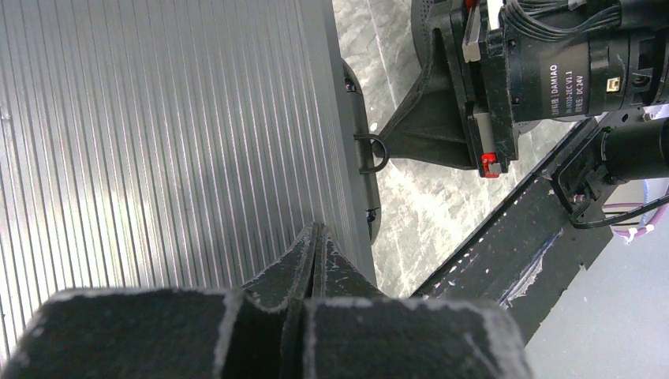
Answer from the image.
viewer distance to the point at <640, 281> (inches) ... 16
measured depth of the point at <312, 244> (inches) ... 4
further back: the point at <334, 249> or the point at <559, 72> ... point at <559, 72>
